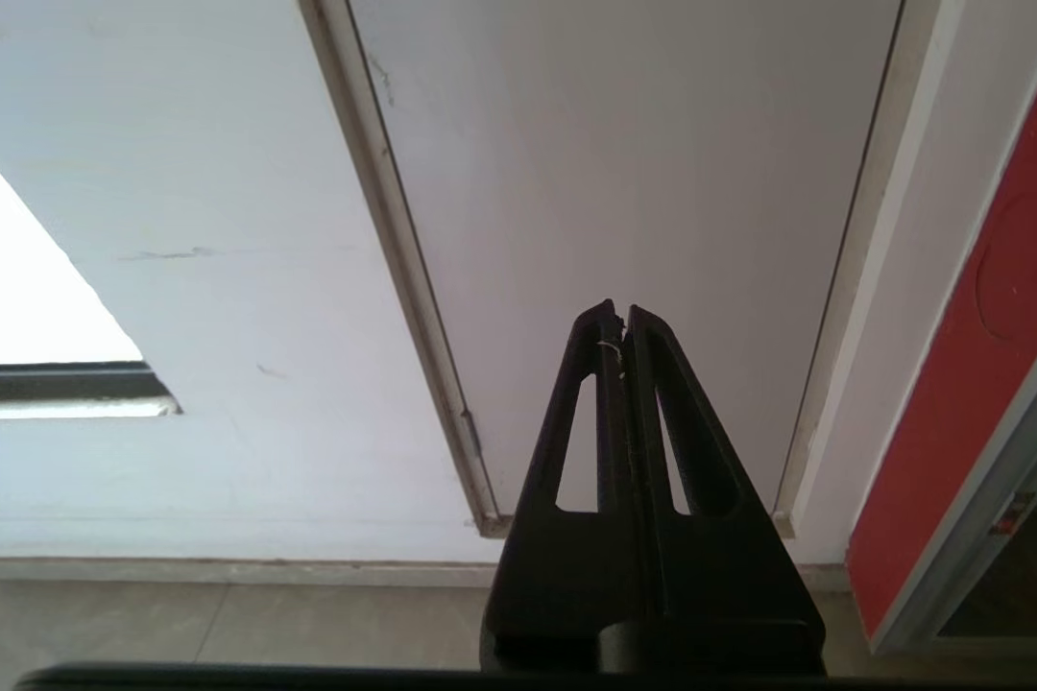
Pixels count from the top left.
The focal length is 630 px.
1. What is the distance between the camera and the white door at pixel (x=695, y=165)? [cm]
67.4
